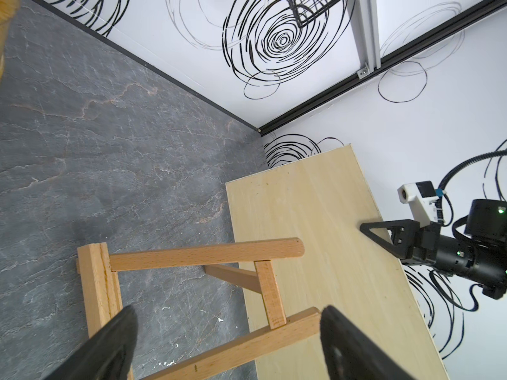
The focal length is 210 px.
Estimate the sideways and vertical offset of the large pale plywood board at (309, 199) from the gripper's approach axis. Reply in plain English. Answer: In the gripper's frame, pointing the fingers straight at the large pale plywood board at (309, 199) calls for a shift of 0.174 m to the right and 0.137 m down.
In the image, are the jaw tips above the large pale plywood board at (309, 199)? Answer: No.
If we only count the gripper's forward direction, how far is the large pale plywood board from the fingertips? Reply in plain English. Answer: In the gripper's forward direction, the gap from the tips to the large pale plywood board measures 0.347 m.
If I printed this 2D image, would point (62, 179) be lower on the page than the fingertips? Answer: No.
